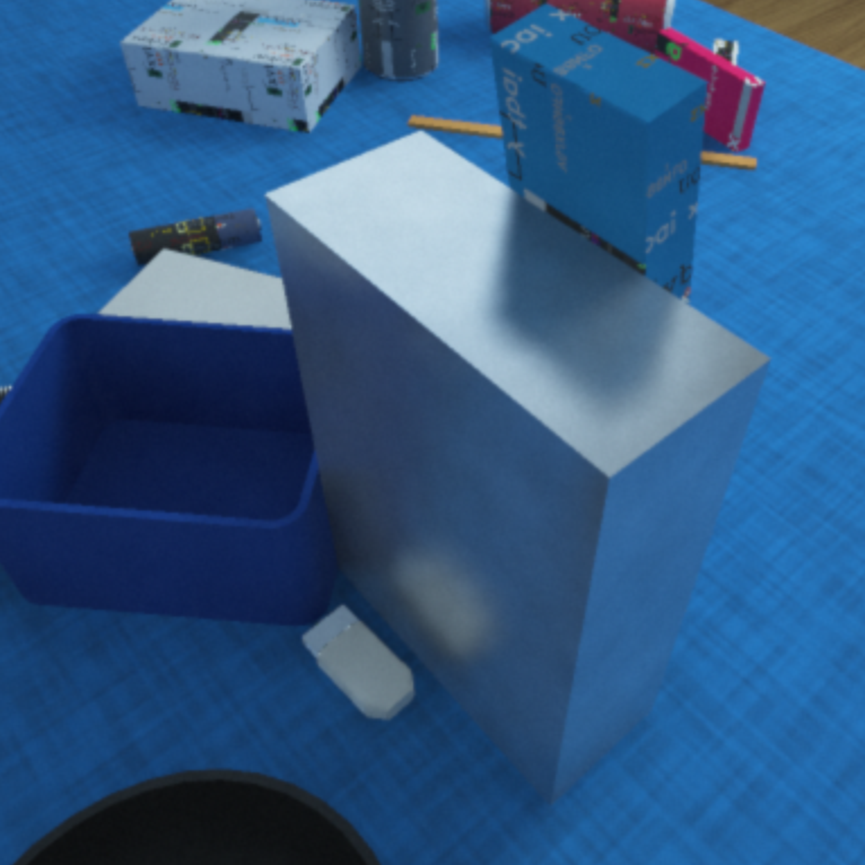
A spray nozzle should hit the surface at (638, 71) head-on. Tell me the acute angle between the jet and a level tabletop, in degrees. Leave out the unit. 79
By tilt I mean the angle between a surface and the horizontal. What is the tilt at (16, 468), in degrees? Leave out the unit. 90
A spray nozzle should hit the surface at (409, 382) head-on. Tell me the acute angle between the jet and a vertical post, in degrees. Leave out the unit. 90
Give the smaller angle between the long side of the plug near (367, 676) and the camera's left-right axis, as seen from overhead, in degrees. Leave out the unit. 48
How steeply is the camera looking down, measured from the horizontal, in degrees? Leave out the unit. 48
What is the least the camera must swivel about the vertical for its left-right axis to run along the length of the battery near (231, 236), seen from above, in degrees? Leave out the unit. 19
